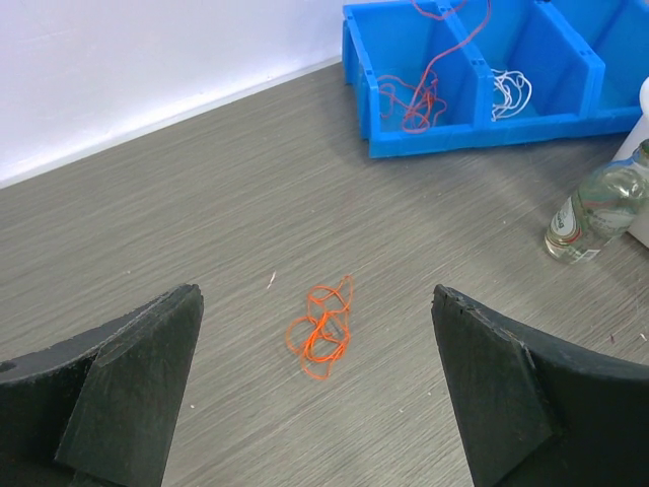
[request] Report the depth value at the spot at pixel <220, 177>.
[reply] 0.560 metres.
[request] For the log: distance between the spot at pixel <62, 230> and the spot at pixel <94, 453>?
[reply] 0.528 metres.
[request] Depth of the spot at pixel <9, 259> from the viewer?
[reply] 0.490 metres.
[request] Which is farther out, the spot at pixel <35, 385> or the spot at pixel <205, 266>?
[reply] The spot at pixel <205, 266>.
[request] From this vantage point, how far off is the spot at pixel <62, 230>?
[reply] 0.512 metres.
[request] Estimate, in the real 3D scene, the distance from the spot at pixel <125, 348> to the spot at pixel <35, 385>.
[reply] 0.028 metres.
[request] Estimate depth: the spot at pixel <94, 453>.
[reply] 0.079 metres.
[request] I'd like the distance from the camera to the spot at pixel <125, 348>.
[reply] 0.090 metres.
